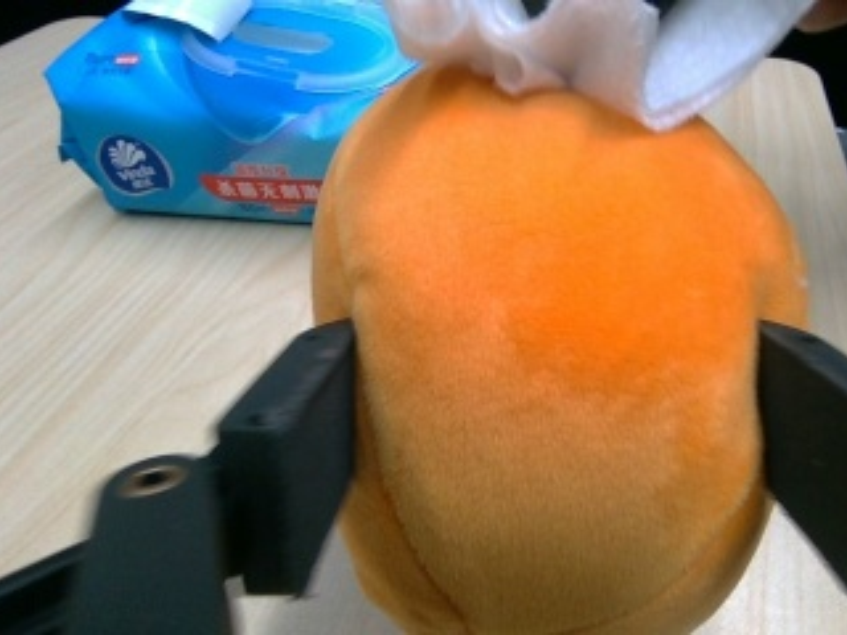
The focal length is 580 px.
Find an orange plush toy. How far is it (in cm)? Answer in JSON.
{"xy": [557, 257], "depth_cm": 7.8}
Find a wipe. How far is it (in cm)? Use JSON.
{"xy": [655, 64], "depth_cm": 10.4}
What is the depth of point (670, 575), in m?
0.07
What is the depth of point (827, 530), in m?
0.07
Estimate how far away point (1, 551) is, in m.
0.17
